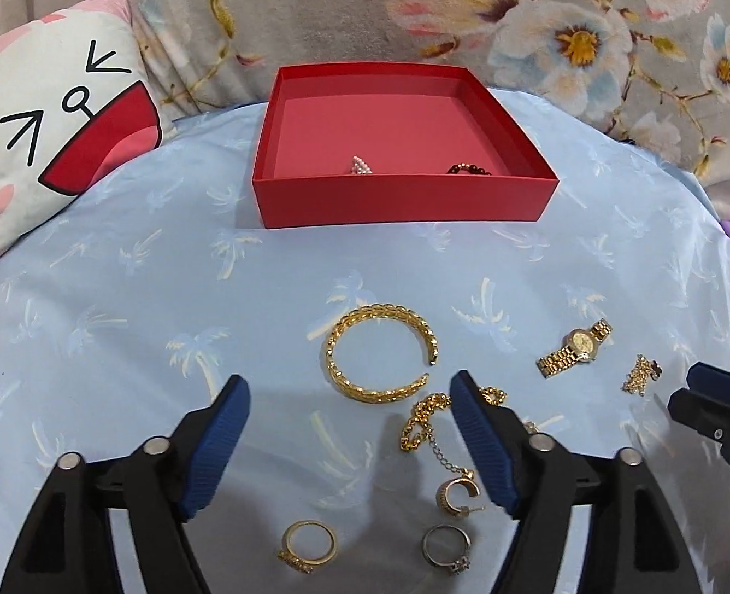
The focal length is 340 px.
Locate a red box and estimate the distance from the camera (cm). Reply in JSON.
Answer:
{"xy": [401, 201], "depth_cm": 23.9}

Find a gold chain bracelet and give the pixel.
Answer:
(423,417)

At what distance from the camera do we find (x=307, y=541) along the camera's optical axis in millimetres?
108

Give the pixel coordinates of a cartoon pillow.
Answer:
[40, 139]

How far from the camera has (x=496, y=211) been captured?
0.256 m

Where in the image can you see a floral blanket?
(565, 13)

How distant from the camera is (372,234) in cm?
24.7

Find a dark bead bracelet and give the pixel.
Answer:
(466, 168)

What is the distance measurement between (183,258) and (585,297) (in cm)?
29.9

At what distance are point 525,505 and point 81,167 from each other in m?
0.468

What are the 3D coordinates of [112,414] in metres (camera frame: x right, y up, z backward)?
(-0.133, -0.064, -0.134)

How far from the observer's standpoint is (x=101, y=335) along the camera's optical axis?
0.549 feet

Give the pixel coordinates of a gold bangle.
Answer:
(379, 352)

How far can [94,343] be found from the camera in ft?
0.533

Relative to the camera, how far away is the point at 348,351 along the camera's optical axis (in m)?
0.177

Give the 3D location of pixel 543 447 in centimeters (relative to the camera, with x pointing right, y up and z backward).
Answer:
(4.5, -3.8, -7.0)

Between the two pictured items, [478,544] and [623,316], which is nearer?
[478,544]

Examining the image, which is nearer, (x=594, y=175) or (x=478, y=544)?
(x=478, y=544)

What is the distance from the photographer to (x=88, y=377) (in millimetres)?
145

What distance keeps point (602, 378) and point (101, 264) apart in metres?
0.373

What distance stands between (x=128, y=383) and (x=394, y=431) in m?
0.145

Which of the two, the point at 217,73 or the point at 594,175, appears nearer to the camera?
the point at 594,175

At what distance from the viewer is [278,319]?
18.9cm
